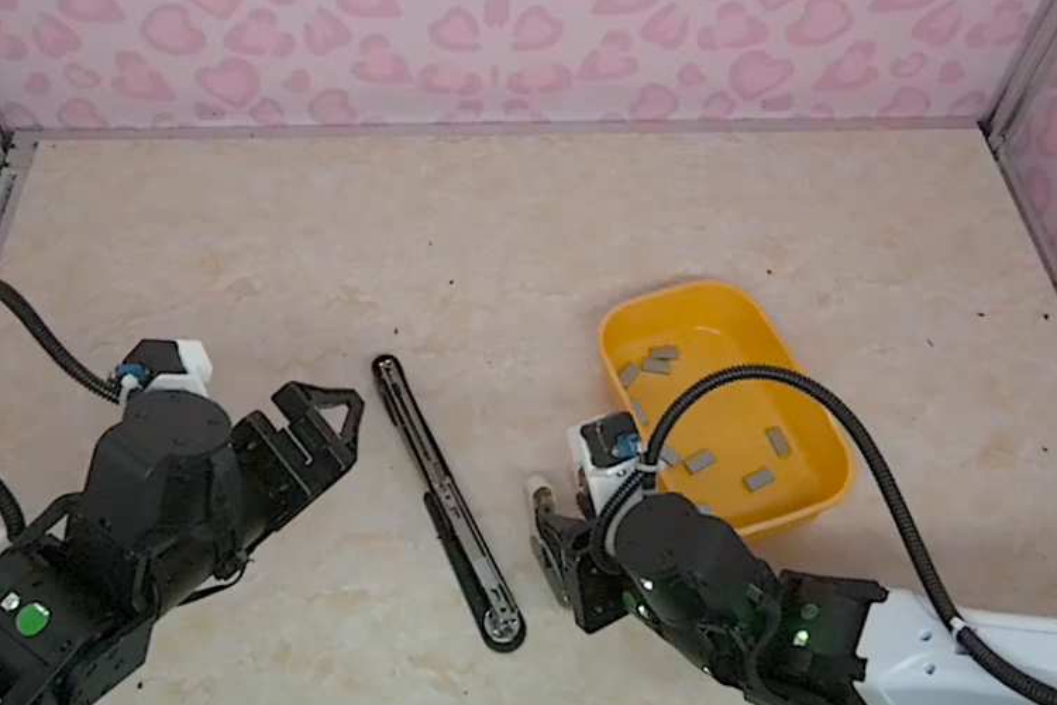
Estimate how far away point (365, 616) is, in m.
0.877
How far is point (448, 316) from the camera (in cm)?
107.4
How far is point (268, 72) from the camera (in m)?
1.204
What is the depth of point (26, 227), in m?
1.164
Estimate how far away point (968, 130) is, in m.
1.250
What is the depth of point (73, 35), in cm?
116.8
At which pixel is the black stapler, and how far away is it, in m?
(495, 612), 0.853 m
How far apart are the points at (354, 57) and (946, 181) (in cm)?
68.9
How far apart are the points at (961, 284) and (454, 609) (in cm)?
62.9
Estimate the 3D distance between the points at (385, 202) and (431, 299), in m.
0.151
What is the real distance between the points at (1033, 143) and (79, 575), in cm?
114.1
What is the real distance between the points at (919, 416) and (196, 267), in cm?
73.3
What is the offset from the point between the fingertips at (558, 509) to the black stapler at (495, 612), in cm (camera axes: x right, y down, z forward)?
-4.9, 8.9, 2.1
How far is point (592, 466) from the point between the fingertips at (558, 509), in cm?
11.6
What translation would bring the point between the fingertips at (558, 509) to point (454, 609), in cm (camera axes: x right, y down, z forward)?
-8.2, 9.5, 4.4
